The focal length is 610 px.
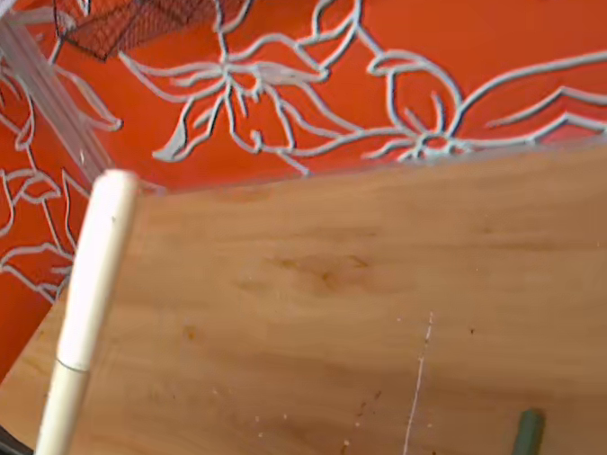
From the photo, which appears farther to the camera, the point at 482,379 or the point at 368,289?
the point at 368,289

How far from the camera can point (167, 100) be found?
87.7cm

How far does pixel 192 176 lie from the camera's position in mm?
958

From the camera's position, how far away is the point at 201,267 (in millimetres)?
795

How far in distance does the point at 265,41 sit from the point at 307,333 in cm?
33.0

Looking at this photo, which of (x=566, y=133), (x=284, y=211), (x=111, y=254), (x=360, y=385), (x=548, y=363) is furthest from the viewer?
(x=284, y=211)

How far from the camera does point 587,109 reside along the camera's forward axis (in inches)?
28.29

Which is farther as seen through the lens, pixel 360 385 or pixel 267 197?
pixel 267 197

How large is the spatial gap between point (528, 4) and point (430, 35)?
0.08 metres

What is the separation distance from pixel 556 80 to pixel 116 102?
1.749ft

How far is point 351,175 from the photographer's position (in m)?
0.80

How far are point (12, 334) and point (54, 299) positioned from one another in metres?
0.10

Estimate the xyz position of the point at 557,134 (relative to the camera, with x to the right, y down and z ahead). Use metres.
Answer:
(0.226, -0.077, 0.743)

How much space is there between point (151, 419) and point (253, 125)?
0.40 m

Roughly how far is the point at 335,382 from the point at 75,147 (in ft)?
1.99

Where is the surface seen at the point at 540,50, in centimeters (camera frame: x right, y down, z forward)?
(19.3, -14.2, 69.5)

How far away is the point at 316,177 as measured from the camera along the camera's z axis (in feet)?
2.87

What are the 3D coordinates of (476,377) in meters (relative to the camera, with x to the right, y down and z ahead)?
(0.127, 0.115, 0.552)

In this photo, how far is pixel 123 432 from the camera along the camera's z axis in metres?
0.63

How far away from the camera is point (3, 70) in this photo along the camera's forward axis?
86.8 centimetres

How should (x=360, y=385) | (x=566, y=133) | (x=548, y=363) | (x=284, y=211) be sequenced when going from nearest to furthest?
1. (x=548, y=363)
2. (x=360, y=385)
3. (x=566, y=133)
4. (x=284, y=211)

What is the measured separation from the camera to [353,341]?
618 millimetres

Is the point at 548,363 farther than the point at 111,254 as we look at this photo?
Yes
